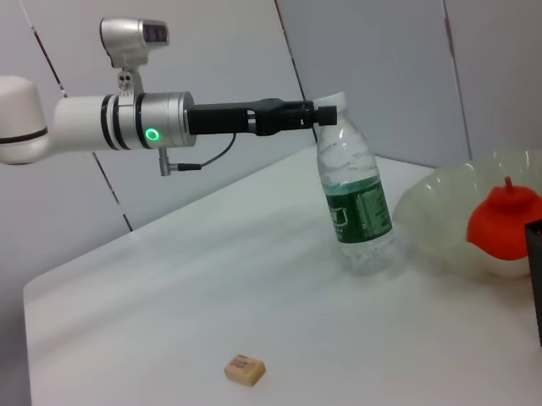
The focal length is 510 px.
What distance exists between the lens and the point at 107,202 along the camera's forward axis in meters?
0.905

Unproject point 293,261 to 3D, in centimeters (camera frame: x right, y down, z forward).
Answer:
(2.1, 7.3, 64.3)

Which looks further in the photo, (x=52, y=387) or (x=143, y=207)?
(x=143, y=207)

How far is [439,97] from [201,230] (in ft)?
1.335

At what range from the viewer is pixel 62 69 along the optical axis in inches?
32.41

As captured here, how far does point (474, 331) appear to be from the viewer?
439 mm

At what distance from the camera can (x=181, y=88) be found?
2.955 feet

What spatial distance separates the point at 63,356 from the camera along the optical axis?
0.611m

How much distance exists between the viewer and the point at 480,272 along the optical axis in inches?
19.68

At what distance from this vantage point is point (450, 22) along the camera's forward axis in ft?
2.024

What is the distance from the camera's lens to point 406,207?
573 millimetres

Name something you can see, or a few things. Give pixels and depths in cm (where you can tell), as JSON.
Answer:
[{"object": "eraser", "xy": [245, 370], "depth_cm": 46.7}, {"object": "white cap", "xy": [336, 100]}]

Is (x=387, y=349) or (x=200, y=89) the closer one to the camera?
(x=387, y=349)

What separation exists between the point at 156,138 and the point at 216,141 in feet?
1.487

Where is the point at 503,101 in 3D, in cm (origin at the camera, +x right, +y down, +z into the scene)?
(26.4, -12.0, 60.3)

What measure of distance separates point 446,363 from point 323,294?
0.166 m

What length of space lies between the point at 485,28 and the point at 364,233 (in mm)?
274

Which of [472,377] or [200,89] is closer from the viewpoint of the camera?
[472,377]
